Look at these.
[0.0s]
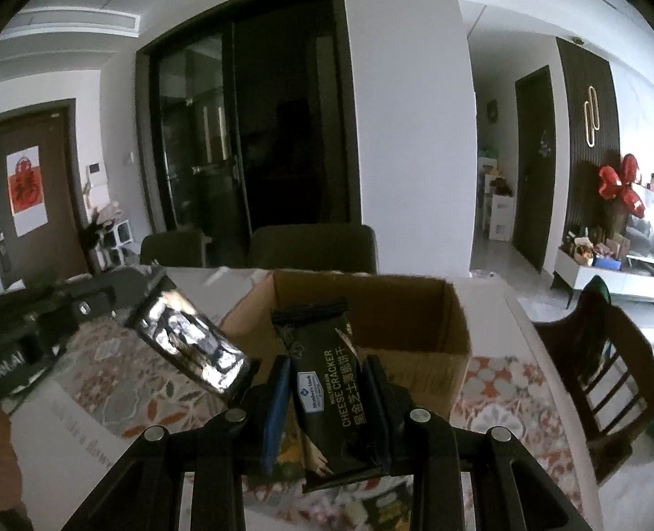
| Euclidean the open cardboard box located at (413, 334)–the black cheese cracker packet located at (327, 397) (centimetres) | 27.4 |
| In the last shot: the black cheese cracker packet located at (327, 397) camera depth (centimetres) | 9.7 |
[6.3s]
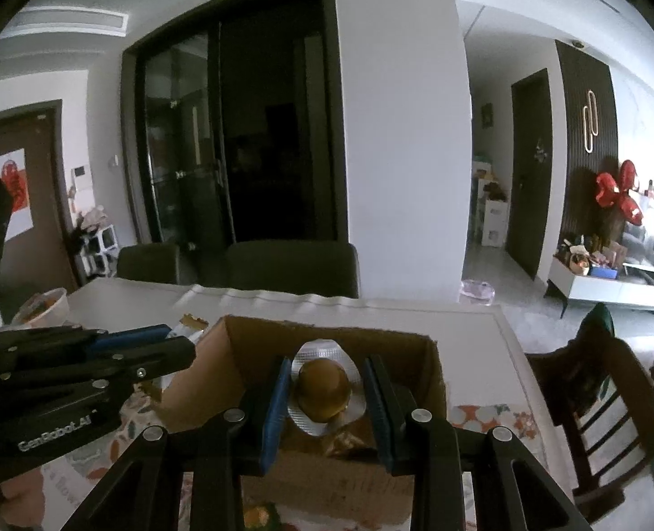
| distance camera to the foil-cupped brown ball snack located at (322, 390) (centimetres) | 9.8 |
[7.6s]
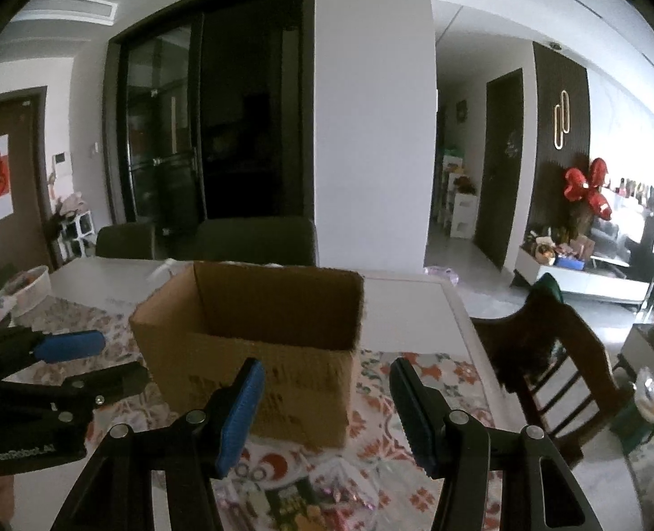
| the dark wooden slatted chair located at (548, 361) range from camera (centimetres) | 44.2 |
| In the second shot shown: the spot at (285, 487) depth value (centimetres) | 17.1 |
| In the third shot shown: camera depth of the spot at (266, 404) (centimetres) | 23.2 |
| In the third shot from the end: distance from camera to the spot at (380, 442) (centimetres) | 7.0 |
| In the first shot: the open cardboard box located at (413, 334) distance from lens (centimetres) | 34.4 |
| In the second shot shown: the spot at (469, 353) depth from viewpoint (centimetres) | 41.9 |
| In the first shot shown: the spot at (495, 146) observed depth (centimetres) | 321.2 |
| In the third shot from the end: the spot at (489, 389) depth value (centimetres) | 31.2 |
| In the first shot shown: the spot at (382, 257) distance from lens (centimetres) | 147.5 |
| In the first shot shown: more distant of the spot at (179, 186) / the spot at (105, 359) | spot at (179, 186) |
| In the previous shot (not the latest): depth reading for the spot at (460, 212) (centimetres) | 120.8 |
